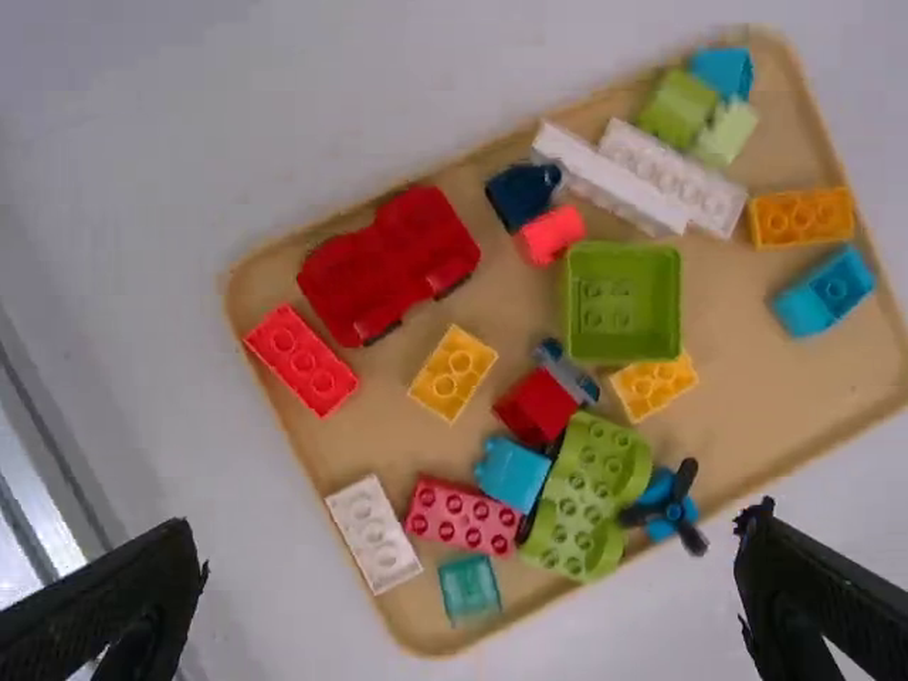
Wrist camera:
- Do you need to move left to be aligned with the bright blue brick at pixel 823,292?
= no
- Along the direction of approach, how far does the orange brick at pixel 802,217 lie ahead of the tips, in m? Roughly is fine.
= 0.26
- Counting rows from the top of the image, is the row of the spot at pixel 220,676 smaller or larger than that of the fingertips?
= larger
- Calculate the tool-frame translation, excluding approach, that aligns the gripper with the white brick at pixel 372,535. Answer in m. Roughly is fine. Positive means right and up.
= [-0.05, -0.17]
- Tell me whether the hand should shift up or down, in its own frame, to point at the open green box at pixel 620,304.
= down
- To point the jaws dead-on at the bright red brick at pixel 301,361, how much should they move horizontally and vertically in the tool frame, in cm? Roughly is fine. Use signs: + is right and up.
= [-9, -7]
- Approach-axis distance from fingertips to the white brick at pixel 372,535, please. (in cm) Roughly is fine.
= 17
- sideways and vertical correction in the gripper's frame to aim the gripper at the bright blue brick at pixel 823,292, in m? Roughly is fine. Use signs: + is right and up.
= [0.22, -0.05]
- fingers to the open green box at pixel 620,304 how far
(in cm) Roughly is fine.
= 25
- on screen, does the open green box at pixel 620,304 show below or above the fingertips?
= above
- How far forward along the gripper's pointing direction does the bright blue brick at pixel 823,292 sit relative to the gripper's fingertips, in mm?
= 247
